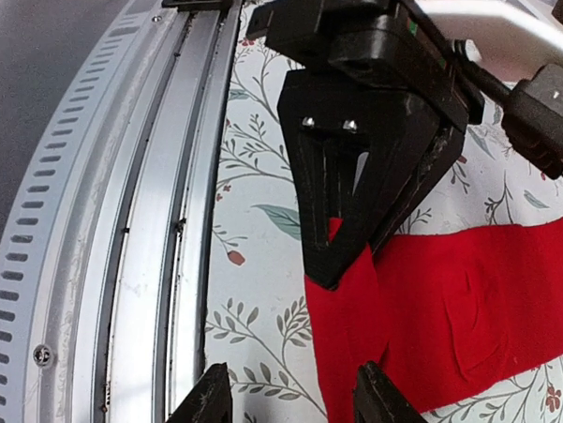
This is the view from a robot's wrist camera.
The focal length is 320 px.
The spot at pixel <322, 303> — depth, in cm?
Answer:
Roughly 12.3 cm.
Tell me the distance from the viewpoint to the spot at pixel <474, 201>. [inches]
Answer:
About 6.7 in.
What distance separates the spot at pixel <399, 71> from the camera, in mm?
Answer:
Around 76 mm.
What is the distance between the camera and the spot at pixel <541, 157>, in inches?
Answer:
That's 2.9 in.
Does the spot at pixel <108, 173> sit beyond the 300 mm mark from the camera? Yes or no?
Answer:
no
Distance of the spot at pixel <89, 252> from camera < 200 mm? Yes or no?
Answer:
yes
